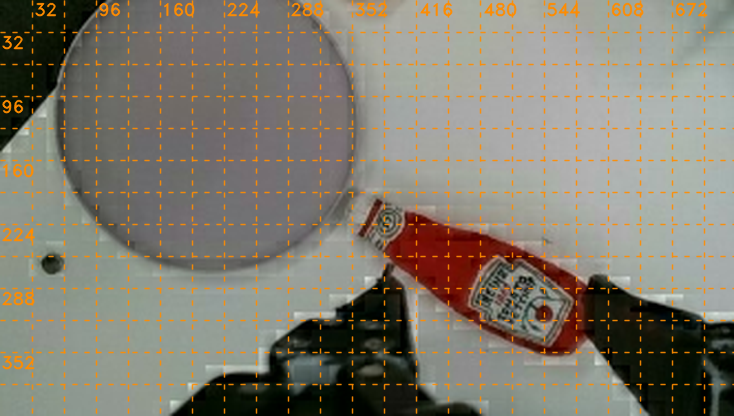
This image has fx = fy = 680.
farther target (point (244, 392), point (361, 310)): Point (361, 310)
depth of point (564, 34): 57.6 centimetres
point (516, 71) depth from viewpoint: 57.5 centimetres
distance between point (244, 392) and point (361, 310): 3.9 centimetres
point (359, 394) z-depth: 10.4 centimetres
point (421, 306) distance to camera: 57.6 centimetres
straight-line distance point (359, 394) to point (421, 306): 47.8 centimetres
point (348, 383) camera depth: 10.7 centimetres
